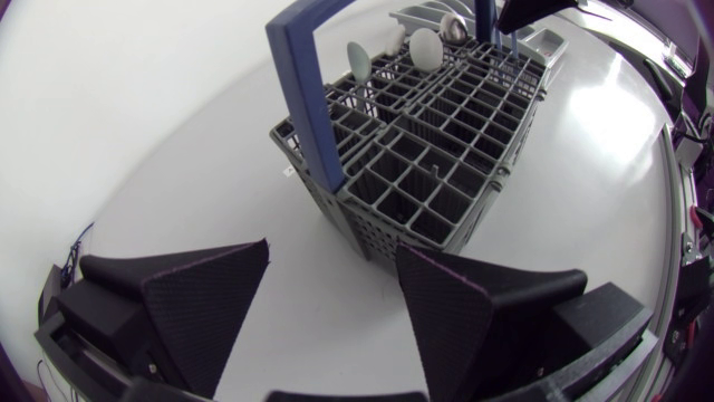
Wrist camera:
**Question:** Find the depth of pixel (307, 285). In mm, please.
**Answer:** 226 mm

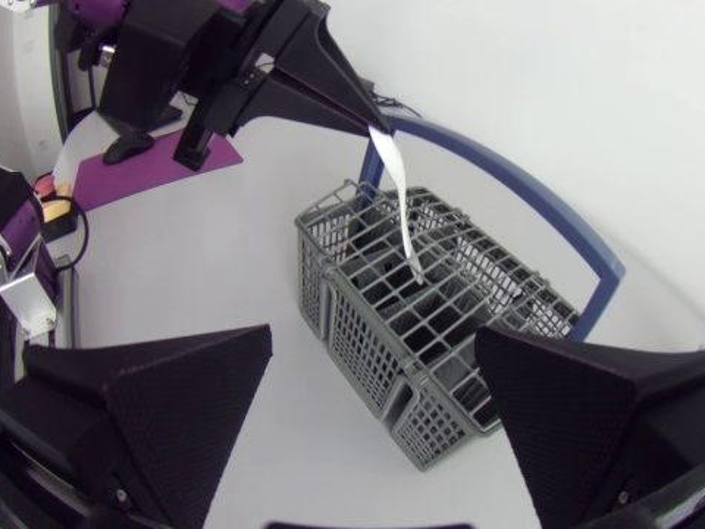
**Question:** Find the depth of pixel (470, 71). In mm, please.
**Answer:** 717 mm

